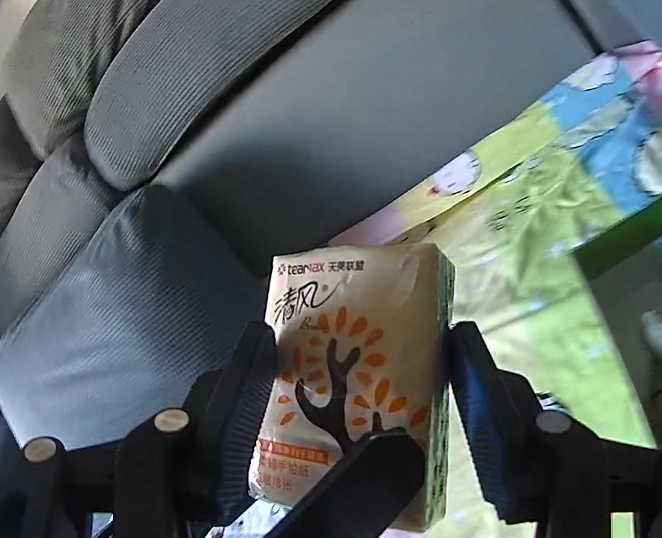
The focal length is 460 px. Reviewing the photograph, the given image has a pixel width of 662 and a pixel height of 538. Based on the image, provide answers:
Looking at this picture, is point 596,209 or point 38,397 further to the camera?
point 38,397

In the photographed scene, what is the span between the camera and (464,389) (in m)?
0.101

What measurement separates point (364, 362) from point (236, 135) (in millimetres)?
605

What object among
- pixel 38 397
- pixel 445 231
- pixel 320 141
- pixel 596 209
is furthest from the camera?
pixel 38 397

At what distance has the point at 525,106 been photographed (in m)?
0.535

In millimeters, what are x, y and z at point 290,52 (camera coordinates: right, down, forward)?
(-60, -298, 586)

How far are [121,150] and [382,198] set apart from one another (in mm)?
415

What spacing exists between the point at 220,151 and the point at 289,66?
16.9cm

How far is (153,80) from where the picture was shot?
1.962 feet

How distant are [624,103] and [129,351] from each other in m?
0.717

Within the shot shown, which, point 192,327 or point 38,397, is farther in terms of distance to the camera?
point 38,397

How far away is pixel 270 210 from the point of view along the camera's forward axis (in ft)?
2.263

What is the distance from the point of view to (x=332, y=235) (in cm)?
68.1

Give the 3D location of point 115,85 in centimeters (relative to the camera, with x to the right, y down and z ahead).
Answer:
(-34.4, -27.5, 62.4)

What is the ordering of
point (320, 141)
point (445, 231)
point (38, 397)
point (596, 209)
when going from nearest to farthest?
point (596, 209) < point (445, 231) < point (320, 141) < point (38, 397)

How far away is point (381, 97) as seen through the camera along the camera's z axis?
0.581 m

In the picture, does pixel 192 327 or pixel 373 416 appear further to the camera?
pixel 192 327

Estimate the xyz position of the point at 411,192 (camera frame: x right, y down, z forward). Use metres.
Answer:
(0.108, -0.103, 0.608)

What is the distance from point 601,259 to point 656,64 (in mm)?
389

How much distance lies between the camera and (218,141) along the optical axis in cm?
66.6

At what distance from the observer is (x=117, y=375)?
23.67 inches

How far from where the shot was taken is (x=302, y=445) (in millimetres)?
113
